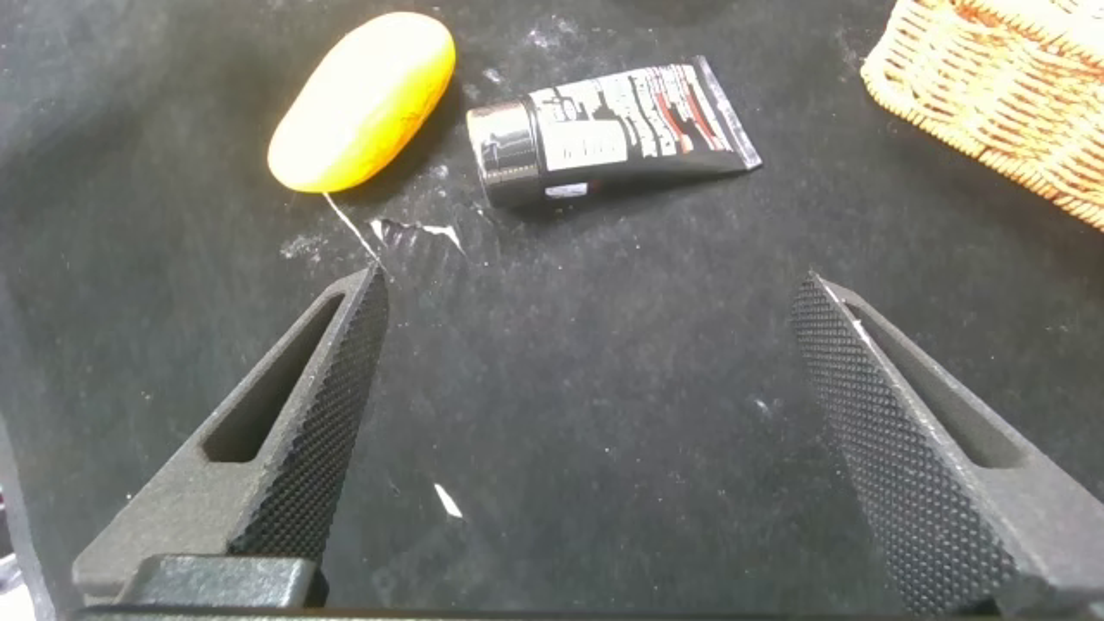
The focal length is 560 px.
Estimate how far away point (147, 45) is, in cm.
42.2
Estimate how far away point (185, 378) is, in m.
0.298
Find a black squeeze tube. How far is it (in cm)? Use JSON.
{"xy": [602, 140], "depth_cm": 25.2}
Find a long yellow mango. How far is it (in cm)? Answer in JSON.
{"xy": [361, 100], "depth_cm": 28.6}
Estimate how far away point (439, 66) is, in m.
0.302
